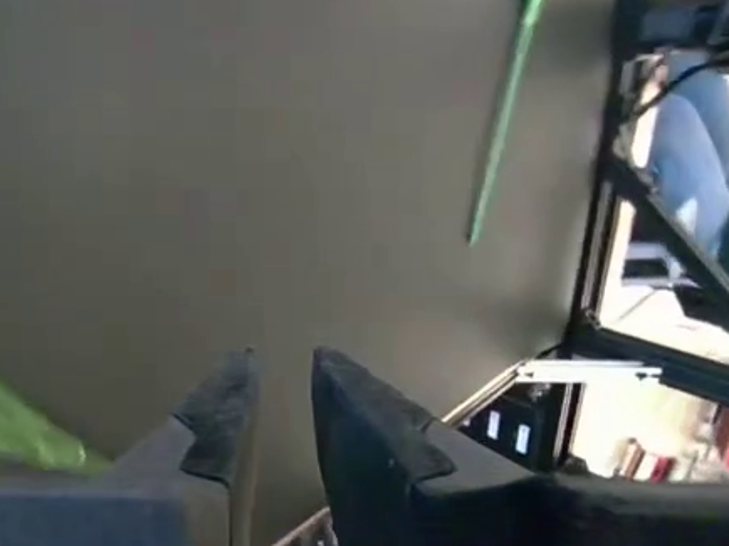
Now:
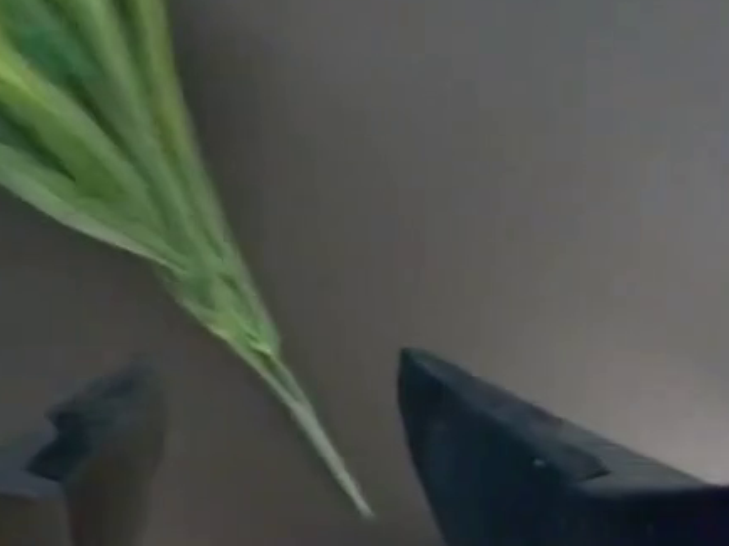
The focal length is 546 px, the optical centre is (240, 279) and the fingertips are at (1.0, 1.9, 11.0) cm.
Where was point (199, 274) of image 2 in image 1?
[31, 446]
